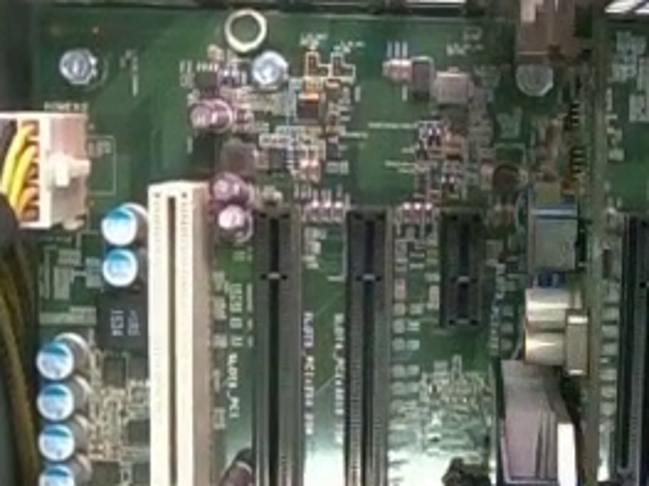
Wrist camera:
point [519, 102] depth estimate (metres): 0.211
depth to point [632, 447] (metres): 0.212
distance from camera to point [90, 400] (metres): 0.231
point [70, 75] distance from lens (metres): 0.222
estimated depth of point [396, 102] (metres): 0.215
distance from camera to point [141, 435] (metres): 0.231
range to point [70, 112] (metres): 0.225
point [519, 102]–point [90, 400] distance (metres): 0.117
